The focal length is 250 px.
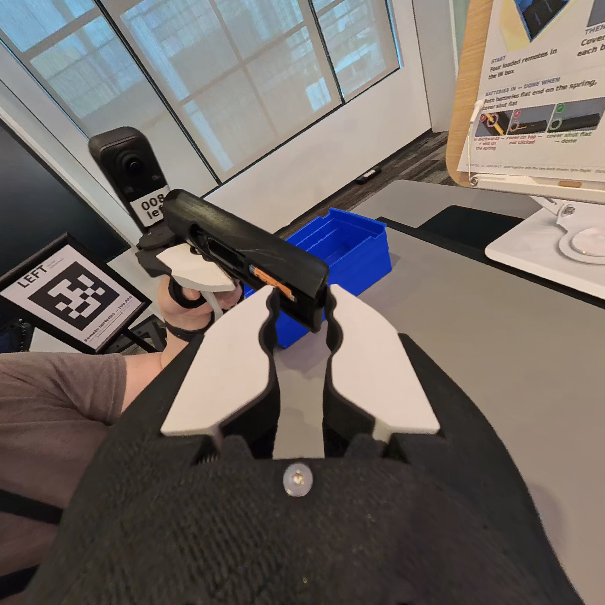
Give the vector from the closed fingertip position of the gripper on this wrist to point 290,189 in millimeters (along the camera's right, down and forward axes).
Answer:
(-136, -1242, 2661)

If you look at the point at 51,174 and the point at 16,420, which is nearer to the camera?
the point at 16,420

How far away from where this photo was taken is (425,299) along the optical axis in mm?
422

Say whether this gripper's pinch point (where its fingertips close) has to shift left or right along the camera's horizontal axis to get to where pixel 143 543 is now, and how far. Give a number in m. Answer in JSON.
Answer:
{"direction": "left", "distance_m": 0.025}

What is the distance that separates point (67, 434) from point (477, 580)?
468 mm

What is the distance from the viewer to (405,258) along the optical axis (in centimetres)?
51.6

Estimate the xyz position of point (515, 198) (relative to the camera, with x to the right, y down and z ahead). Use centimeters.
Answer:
(40.9, -20.0, 48.7)

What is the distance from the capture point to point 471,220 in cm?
50.1

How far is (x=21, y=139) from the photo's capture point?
0.99m

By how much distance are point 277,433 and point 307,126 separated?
10.015 feet

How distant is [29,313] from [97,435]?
0.58 meters

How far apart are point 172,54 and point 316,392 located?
2.98 metres

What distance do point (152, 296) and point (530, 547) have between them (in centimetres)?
301.5

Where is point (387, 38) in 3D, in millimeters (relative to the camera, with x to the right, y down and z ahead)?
(849, -2626, 2529)

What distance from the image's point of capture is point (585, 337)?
0.925 ft

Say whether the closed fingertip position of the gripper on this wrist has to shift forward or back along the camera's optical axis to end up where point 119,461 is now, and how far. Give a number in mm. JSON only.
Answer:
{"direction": "back", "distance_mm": 88}

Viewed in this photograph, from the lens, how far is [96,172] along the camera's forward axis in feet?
7.28

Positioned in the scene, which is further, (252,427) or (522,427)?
(522,427)

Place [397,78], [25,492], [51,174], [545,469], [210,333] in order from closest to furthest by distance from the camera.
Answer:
[210,333] < [545,469] < [25,492] < [51,174] < [397,78]

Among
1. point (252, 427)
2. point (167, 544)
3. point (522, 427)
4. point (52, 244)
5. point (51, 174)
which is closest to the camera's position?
point (167, 544)

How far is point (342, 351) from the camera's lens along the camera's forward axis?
0.09 m

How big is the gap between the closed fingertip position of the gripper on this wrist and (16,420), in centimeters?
40.7

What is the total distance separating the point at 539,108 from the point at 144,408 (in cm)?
42.3

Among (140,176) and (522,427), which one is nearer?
(140,176)

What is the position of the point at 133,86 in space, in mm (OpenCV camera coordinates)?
(-1393, -1786, 2095)

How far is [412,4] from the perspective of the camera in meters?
2.40

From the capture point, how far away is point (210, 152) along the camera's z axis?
2483 mm
